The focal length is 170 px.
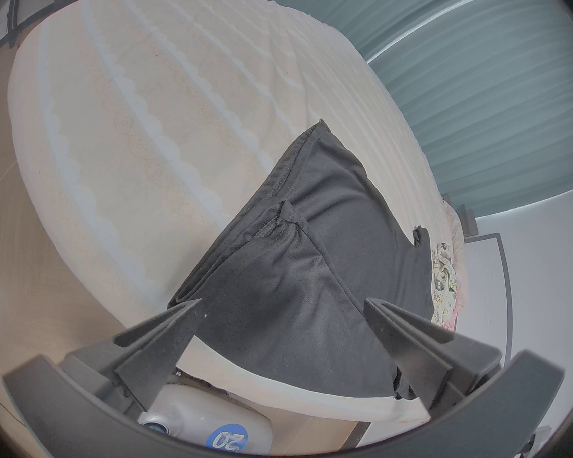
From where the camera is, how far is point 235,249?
138 millimetres

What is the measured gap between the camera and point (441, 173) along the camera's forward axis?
1253 mm

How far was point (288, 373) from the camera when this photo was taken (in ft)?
0.460

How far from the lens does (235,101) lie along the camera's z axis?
0.544 ft

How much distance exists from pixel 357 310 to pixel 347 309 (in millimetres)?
26

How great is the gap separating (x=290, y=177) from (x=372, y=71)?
124.3 cm

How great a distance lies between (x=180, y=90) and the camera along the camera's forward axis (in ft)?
0.422

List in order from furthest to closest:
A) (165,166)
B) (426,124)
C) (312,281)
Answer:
(426,124), (312,281), (165,166)

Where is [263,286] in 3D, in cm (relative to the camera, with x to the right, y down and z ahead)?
(-1.9, 4.8, 14.1)

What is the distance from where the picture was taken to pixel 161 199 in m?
0.113

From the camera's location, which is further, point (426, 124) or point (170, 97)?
point (426, 124)

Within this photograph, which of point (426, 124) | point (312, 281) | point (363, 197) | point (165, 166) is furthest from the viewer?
point (426, 124)

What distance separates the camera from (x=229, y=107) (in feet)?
0.526

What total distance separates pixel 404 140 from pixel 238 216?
2.767 feet

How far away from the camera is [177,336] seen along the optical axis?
6.7cm

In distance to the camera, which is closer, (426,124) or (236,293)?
(236,293)

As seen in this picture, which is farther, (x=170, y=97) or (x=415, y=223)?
(x=415, y=223)

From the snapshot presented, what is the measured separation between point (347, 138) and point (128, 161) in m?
0.330

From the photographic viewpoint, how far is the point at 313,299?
170mm

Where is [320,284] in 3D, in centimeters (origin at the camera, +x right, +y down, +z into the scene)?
(3.5, 5.9, 17.9)

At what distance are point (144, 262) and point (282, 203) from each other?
0.127m

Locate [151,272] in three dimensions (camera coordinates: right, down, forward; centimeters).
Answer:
(-9.5, 3.2, 10.3)

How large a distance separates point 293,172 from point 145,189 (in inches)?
5.60
